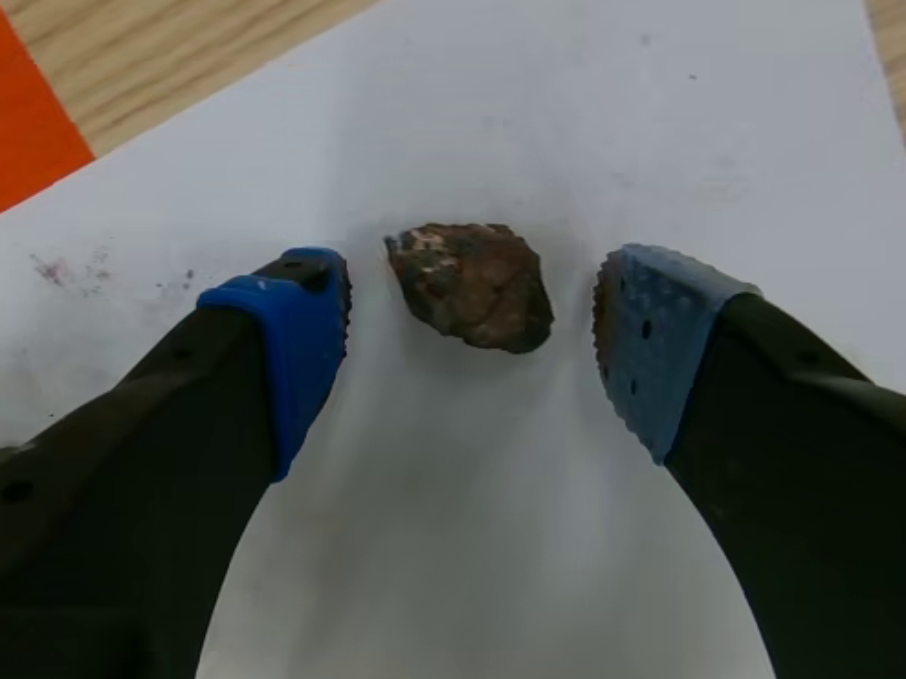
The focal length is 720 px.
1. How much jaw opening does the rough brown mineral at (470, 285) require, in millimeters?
The breadth of the rough brown mineral at (470, 285) is about 22 millimeters.
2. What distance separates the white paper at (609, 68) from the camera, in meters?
From where the picture was taken, the white paper at (609, 68) is about 0.114 meters away.
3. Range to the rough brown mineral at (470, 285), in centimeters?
Measured from the camera, the rough brown mineral at (470, 285) is 10.3 centimeters away.
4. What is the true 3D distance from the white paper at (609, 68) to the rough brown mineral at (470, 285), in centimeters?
Taking depth into account, the white paper at (609, 68) and the rough brown mineral at (470, 285) are 4.3 centimeters apart.
